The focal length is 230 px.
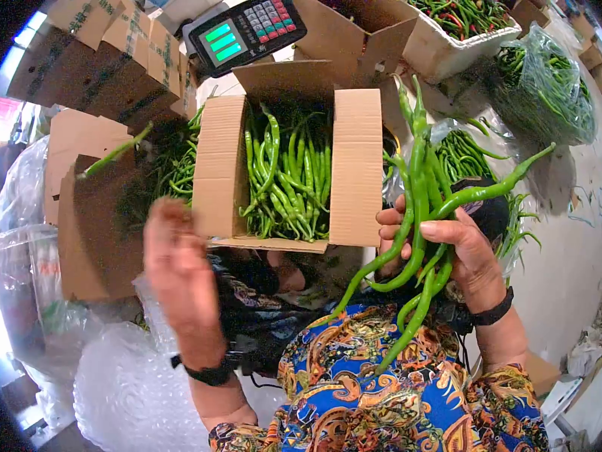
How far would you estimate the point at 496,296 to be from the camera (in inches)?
8.12

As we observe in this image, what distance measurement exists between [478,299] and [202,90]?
1.018 m

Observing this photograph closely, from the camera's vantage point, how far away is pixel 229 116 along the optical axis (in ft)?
1.328

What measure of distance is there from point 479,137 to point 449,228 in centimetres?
66.4

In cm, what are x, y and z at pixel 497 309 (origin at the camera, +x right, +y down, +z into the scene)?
(26.2, 11.2, 20.9)

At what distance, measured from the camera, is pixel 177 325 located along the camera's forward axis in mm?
206

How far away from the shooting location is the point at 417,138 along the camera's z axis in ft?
0.611

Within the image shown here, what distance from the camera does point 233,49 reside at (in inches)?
15.18

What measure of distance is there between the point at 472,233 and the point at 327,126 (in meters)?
0.333

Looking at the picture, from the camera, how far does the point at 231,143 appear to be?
40.8 cm

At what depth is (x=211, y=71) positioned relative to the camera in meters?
0.408

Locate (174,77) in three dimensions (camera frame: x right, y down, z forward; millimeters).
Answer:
(-403, -463, 532)

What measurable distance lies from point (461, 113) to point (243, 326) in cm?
90.3

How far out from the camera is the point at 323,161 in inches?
17.18

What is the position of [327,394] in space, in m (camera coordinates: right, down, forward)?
(0.030, 0.213, 0.235)

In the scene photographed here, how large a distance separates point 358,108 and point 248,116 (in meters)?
0.213

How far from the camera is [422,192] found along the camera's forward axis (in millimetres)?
201
